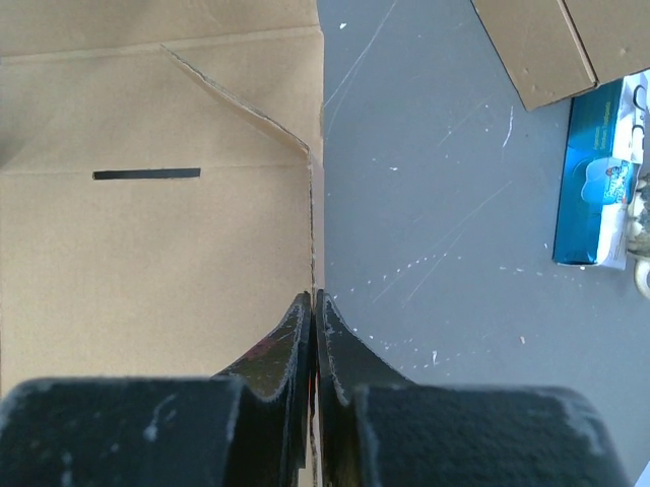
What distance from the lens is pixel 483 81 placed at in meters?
0.351

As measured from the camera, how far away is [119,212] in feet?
0.651

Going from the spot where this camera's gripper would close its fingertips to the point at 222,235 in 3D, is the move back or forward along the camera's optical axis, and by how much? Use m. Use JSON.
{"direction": "forward", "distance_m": 0.044}

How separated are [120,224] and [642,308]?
0.541m

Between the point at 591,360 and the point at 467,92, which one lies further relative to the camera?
the point at 591,360

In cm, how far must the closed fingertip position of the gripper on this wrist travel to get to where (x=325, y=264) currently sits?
14.5

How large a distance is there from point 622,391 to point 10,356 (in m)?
0.561

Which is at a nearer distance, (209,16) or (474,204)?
(209,16)

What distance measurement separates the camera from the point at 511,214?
0.368 metres

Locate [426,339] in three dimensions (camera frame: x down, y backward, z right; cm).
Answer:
(7.7, -33.1, 8.4)

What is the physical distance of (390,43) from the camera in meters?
0.311

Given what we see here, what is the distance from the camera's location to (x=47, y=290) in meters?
0.199

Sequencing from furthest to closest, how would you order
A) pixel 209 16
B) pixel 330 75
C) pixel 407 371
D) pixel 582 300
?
pixel 582 300 → pixel 407 371 → pixel 330 75 → pixel 209 16

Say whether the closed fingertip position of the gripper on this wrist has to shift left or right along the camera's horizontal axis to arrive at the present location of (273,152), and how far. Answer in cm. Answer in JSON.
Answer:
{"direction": "left", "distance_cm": 2.1}

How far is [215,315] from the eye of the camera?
19.5 cm

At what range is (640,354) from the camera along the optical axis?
0.455 meters

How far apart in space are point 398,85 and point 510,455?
1.058 feet

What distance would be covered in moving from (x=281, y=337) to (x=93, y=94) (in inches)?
7.01

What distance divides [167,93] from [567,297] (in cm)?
40.6

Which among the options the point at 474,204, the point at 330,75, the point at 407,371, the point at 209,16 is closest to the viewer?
the point at 209,16

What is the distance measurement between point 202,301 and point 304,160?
0.084 m

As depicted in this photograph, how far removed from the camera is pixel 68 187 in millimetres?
200

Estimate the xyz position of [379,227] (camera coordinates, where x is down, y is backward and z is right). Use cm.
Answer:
(-1.5, -31.1, 4.2)

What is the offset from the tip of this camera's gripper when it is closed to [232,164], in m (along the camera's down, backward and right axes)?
(-0.060, -0.042, -0.041)

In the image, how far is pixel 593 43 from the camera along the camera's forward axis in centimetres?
30.1

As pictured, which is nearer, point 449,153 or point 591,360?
point 449,153

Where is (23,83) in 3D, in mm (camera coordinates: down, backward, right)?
(-84, -203, -155)
